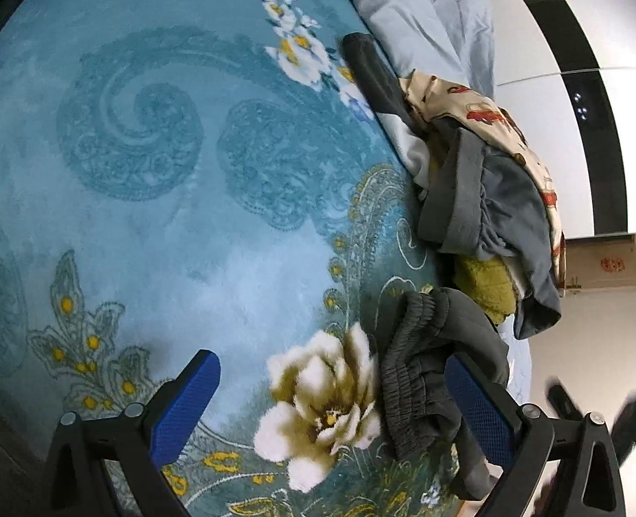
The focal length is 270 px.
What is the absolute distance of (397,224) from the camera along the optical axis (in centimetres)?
32.1

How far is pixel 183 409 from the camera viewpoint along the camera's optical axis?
0.076 meters

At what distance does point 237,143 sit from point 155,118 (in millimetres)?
67

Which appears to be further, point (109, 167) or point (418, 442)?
point (418, 442)

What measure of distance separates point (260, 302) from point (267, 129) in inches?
5.53

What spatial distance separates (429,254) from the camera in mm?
373

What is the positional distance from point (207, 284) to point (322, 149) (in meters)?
0.165

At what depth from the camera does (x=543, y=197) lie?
0.938 feet

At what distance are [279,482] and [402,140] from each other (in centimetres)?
40.6

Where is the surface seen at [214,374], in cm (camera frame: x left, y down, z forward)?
(4.6, 5.0, 10.7)

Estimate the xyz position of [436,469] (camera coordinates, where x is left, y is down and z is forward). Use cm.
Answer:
(-21.1, 38.0, 35.0)

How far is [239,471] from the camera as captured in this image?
0.487 ft

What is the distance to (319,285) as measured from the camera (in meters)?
0.223

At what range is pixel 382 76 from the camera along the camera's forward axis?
30.8cm

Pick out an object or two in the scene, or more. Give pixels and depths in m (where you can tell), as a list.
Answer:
- pale blue quilt [424, 8]
- blue floral blanket [193, 181]: 0.162 m
- dark grey garment [428, 359]: 0.249 m

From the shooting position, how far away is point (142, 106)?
13.8cm

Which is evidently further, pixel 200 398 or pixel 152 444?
pixel 200 398

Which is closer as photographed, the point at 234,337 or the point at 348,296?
the point at 234,337
